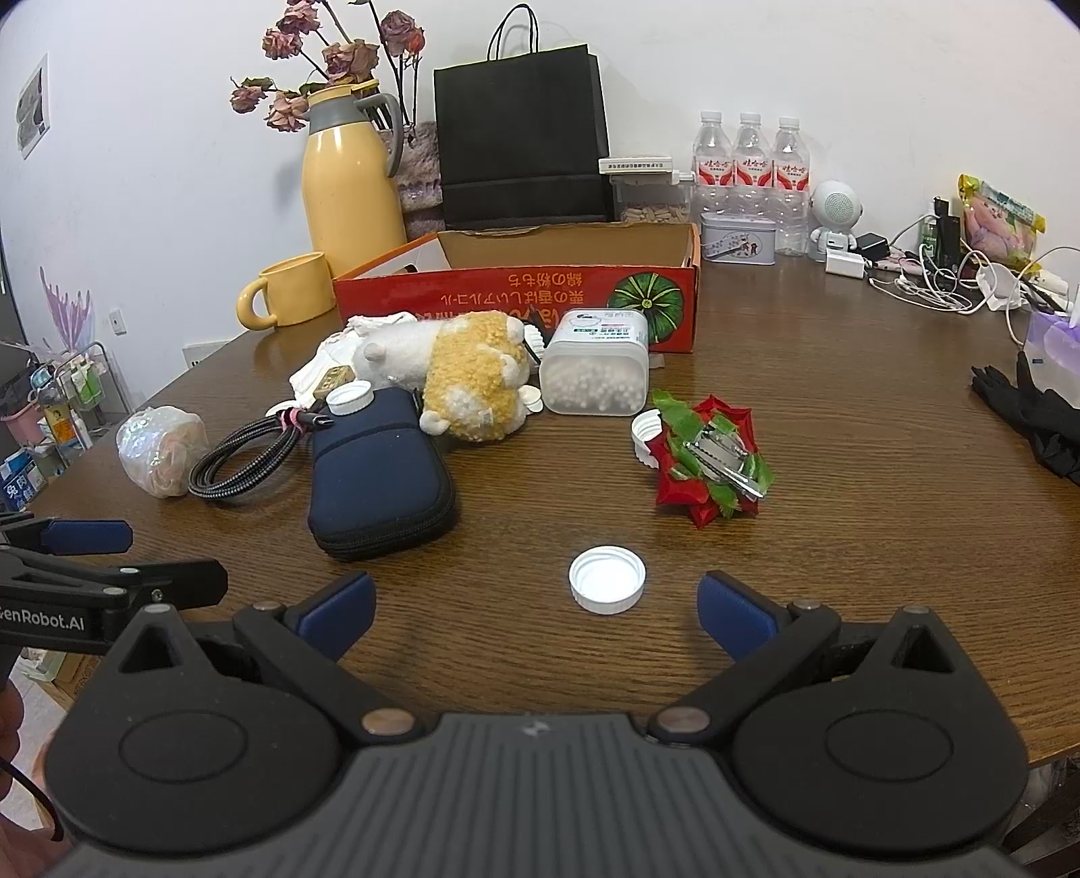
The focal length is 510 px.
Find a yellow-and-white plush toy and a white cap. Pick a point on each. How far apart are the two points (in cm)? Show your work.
Yellow-and-white plush toy: pixel (478, 370), depth ≈ 27.7 cm
White cap: pixel (605, 574), depth ≈ 19.8 cm
Difference across the image ≈ 11.2 cm
Depth difference = 27.7 − 19.8 = 7.9 cm
Straight-line distance = √(difference across the image² + depth difference²) = √(11.2² + 7.9²) = 13.7 cm
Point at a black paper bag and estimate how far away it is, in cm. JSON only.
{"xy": [523, 126], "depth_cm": 62.9}
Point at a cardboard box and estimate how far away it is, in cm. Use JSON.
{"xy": [553, 269], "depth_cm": 37.2}
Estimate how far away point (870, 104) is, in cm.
53.2
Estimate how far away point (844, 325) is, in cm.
43.0
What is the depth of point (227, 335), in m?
1.133
